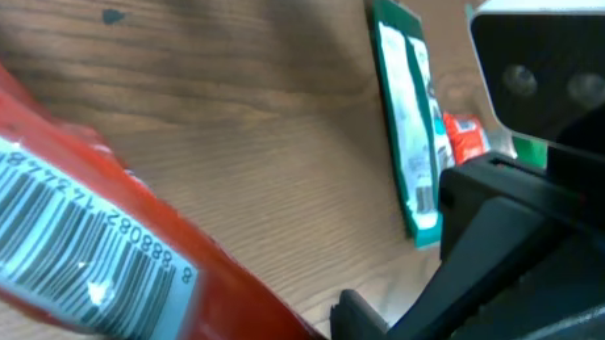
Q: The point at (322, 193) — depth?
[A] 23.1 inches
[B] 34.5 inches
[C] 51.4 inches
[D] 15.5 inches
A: [D]
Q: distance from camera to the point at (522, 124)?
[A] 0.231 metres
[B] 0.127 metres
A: [B]
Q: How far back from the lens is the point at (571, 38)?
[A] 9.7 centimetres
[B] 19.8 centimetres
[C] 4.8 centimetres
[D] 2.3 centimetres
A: [A]
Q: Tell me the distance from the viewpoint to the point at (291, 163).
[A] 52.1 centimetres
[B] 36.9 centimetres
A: [B]
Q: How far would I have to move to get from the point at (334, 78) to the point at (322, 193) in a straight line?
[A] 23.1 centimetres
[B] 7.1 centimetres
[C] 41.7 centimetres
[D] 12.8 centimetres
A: [D]
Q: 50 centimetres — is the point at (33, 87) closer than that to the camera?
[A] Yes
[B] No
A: [A]
